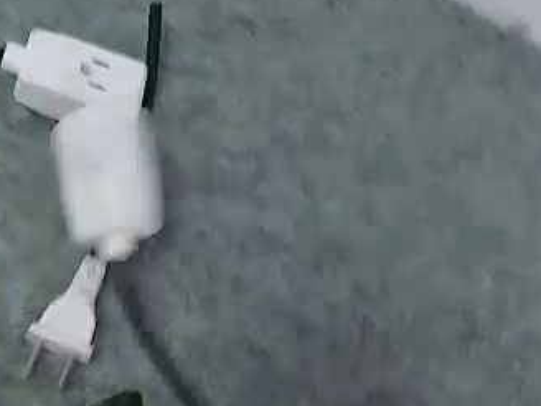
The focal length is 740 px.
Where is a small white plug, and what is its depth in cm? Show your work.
Pixel: (58, 332)
Edges: (52, 303), (93, 335)
Apparent size = √((93 − 52)² + (335 − 303)²) = 52 px
Actual size ≈ 2.0 cm
Depth = focal length × actual size ÷ apparent size = 740 × 2.0 ÷ 52 = 28.5 cm
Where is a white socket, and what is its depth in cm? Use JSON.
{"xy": [75, 70], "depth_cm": 30.0}
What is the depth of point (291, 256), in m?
0.329
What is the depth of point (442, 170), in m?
0.387
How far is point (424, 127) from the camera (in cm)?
39.6
